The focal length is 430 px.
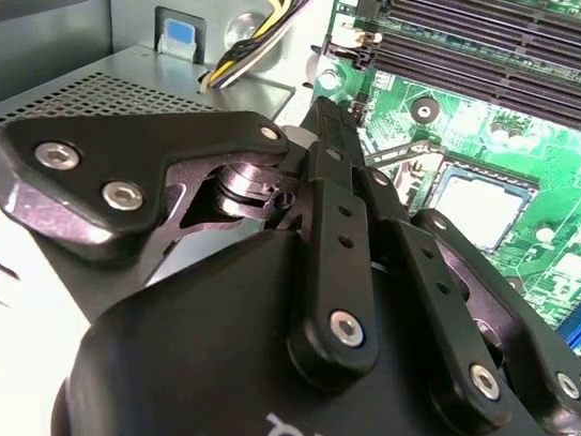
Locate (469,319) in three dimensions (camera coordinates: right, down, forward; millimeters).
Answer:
(36, 21, 86)

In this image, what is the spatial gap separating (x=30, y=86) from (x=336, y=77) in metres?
0.133

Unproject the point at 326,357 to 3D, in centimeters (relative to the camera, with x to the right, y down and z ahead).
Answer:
(0.5, 2.0, 6.3)

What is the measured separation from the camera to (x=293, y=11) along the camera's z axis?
161 millimetres

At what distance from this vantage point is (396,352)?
80 mm

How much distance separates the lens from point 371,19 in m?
0.162

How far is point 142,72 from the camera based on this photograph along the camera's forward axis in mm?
190

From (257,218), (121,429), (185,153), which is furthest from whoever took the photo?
(257,218)

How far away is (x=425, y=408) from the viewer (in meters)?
0.072

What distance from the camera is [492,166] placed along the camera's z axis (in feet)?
0.615

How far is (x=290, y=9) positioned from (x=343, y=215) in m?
0.103

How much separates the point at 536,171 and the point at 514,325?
0.350 feet

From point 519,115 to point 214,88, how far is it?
5.15 inches

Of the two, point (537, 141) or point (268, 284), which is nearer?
point (268, 284)

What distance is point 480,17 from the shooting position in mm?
152

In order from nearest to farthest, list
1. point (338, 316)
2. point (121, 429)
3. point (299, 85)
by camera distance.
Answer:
point (121, 429) < point (338, 316) < point (299, 85)

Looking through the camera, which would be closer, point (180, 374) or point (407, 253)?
point (180, 374)

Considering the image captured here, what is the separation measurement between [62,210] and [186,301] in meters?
0.025

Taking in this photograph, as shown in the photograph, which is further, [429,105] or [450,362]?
[429,105]

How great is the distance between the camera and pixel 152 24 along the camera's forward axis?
20.3cm

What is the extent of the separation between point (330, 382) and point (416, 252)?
0.148 feet

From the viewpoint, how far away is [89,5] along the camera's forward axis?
19.2cm

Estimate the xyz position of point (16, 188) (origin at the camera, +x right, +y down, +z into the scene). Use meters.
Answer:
(-0.044, -0.005, 0.067)
